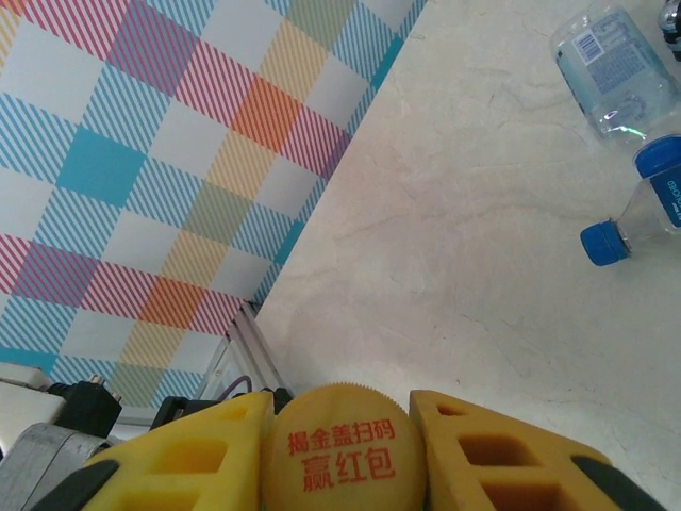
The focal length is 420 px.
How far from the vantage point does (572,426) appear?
12.14 inches

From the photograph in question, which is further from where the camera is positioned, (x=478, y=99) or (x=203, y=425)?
(x=478, y=99)

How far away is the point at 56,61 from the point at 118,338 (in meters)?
0.41

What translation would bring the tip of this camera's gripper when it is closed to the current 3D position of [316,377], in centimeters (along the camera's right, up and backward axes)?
(-2.6, -12.3, -45.6)

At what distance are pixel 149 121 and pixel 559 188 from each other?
1.670 ft

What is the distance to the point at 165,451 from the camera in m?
0.07

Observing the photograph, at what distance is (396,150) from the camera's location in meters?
0.56

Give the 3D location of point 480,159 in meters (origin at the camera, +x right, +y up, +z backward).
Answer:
(0.157, 0.106, -0.450)

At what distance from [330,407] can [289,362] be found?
1.774 ft

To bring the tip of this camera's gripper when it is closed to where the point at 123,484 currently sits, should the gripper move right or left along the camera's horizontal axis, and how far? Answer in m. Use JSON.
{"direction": "left", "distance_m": 0.031}

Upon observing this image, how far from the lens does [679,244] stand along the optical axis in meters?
0.29

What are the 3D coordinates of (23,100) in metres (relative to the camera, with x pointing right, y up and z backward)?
(-0.373, 0.187, -0.495)

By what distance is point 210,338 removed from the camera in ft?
2.52

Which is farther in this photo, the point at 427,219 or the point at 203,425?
the point at 427,219

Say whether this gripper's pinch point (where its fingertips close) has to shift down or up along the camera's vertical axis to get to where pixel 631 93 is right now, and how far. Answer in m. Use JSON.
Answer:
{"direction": "up", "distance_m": 0.151}

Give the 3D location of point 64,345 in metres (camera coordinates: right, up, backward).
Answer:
(-0.423, -0.138, -0.646)

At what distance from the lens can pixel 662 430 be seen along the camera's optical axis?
0.27 m

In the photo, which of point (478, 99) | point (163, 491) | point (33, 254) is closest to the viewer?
point (163, 491)

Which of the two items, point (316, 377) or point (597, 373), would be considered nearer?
point (597, 373)

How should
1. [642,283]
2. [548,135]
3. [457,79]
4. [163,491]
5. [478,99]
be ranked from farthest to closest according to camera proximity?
[457,79]
[478,99]
[548,135]
[642,283]
[163,491]

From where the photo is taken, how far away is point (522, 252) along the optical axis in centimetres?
38.0

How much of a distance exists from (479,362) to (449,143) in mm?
256

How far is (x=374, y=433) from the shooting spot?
7.6 centimetres

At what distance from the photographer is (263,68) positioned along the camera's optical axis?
605 millimetres

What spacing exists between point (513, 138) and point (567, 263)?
14.9 cm

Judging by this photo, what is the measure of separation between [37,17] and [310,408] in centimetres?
59.3

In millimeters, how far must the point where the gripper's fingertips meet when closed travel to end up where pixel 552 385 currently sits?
298
